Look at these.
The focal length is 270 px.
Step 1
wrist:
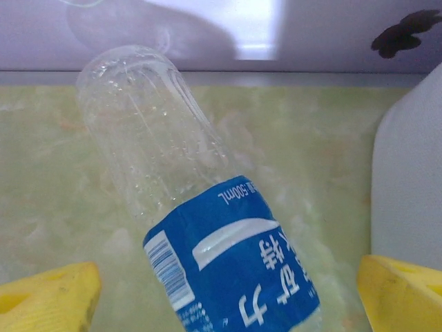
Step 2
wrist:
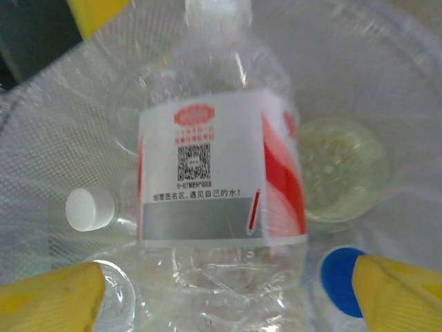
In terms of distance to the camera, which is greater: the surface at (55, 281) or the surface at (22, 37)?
surface at (22, 37)
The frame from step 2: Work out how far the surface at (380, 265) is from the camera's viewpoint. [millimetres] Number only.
80
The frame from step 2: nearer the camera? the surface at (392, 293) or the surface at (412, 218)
surface at (392, 293)
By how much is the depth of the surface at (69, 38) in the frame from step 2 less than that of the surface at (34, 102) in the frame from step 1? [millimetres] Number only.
83
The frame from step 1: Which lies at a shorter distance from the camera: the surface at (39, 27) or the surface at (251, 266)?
surface at (251, 266)
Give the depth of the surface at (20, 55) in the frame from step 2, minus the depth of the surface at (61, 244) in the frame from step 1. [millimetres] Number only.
-61
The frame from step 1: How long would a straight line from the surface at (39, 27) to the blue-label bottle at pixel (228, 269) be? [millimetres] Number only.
207
